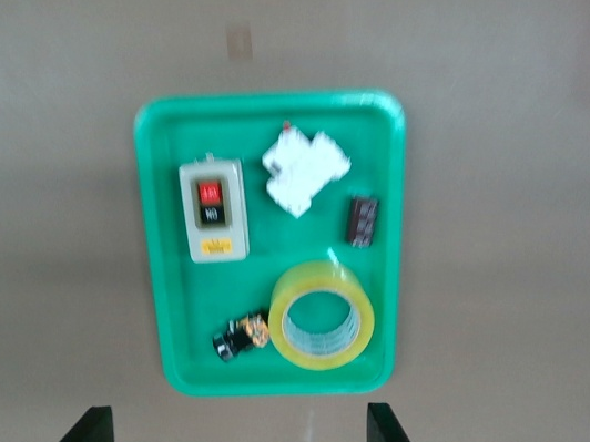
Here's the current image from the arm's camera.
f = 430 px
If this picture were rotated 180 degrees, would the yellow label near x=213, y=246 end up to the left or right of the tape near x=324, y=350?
Right
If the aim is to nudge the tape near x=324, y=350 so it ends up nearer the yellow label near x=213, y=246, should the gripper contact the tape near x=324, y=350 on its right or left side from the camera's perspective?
Right
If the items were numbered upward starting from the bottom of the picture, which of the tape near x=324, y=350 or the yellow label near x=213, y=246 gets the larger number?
The yellow label
